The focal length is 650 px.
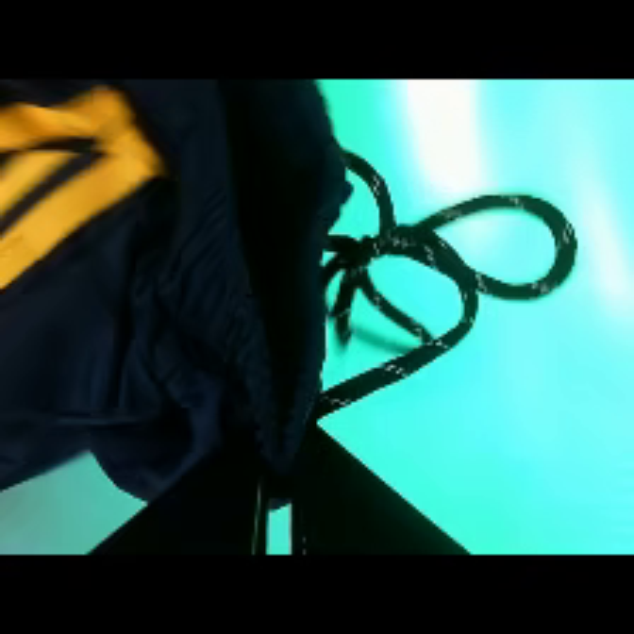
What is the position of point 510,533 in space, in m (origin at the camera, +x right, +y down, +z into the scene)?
(0.082, 0.063, 0.227)

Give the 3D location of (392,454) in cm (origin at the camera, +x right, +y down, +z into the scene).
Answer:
(4.3, 3.8, 24.0)

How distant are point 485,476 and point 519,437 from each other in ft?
0.065

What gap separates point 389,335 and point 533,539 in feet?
0.276

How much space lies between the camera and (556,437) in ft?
0.680

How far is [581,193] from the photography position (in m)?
0.186

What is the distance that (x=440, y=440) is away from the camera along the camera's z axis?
0.229 m

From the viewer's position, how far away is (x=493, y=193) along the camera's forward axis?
7.83 inches

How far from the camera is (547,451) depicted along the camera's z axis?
21.0 centimetres

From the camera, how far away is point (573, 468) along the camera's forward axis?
20.8 centimetres

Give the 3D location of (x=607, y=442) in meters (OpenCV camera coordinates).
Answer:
(0.101, 0.028, 0.199)

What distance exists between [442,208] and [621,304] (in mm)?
60

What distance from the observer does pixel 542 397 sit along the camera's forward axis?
0.206 m

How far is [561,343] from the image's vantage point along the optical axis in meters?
0.199

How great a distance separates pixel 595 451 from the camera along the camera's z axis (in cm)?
20.2

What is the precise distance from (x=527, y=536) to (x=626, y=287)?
0.092 meters

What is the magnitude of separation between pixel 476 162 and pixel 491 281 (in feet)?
0.121

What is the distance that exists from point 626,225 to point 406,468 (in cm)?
10.8
